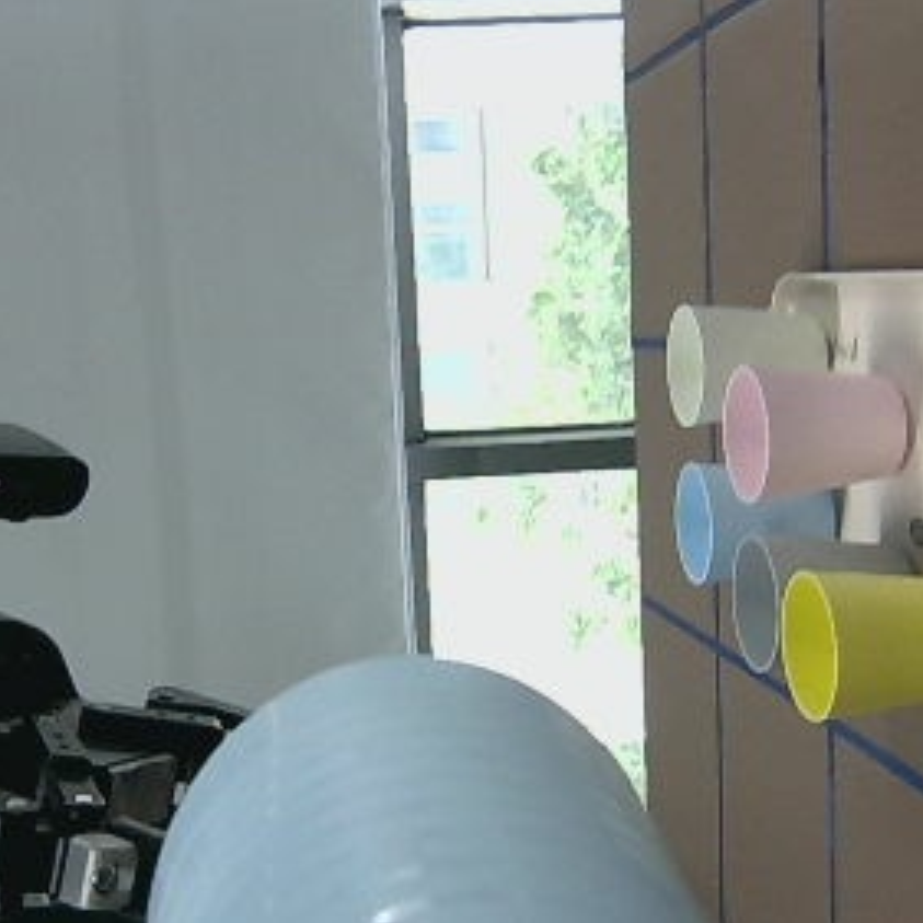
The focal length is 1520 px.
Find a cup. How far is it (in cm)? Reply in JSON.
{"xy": [872, 645], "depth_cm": 73.3}
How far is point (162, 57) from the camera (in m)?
2.37
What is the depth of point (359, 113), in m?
2.42
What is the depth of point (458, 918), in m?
0.13
